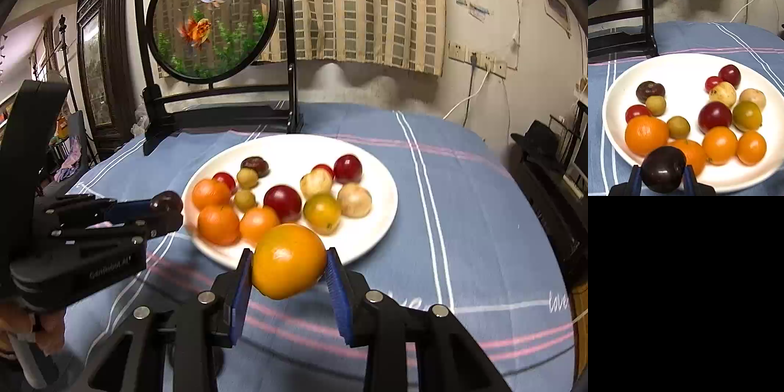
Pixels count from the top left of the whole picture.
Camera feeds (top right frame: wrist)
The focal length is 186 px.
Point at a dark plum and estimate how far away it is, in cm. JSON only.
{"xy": [663, 169], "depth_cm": 10.9}
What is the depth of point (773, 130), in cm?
21.8
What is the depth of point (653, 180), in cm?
10.8
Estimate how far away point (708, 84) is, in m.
0.268
